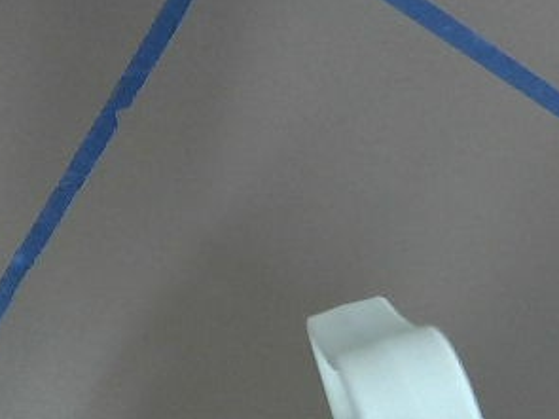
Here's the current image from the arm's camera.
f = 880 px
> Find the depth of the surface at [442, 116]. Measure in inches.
The camera is 16.3 in from the surface at [442, 116].
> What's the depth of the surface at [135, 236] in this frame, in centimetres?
Maybe 40.1 cm.
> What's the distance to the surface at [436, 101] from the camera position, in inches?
Roughly 16.1 in from the viewpoint.
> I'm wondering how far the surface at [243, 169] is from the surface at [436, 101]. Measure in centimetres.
~9.3 cm
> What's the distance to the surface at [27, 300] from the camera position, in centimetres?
I'd say 40.1 cm.
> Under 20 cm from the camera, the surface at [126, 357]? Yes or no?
No.
